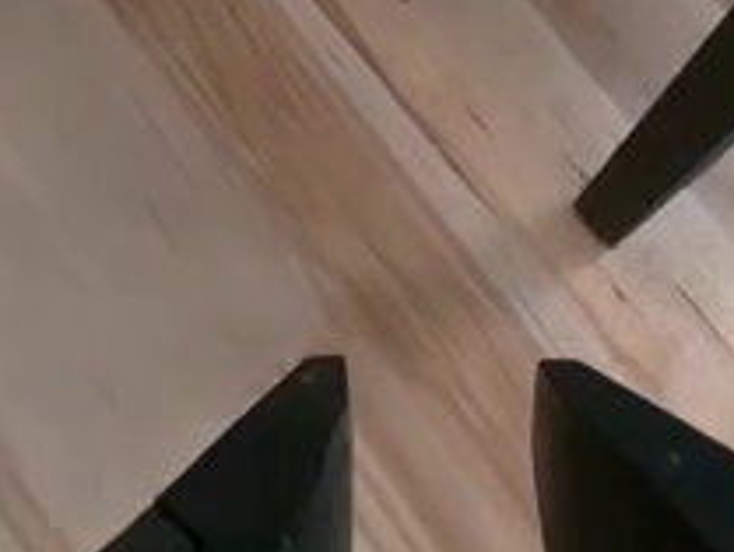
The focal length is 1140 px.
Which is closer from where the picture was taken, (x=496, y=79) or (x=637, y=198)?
(x=637, y=198)

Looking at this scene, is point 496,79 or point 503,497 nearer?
point 503,497

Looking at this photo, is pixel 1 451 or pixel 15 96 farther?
pixel 15 96

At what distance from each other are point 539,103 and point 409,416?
0.09 metres

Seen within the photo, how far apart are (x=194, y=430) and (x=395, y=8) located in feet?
0.39

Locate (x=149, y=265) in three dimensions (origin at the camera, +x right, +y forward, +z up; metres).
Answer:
(-0.051, 0.269, 0.003)

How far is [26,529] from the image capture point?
0.822ft

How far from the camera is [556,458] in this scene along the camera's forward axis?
9.6 cm

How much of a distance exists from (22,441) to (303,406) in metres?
0.18

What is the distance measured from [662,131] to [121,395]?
0.433ft

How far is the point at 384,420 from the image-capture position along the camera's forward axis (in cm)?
26.7

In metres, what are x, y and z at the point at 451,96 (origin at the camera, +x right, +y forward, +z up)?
(0.021, 0.289, 0.046)

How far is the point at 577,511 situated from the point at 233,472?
0.094 feet

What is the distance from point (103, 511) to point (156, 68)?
0.11 metres

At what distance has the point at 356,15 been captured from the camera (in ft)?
0.96

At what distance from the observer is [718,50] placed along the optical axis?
19.6 centimetres

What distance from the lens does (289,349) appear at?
268mm

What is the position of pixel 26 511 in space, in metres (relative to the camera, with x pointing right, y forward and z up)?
(-0.075, 0.251, -0.051)

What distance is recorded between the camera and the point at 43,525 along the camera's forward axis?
251 millimetres

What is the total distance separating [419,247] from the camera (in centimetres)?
27.8

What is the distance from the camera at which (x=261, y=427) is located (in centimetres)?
8.8
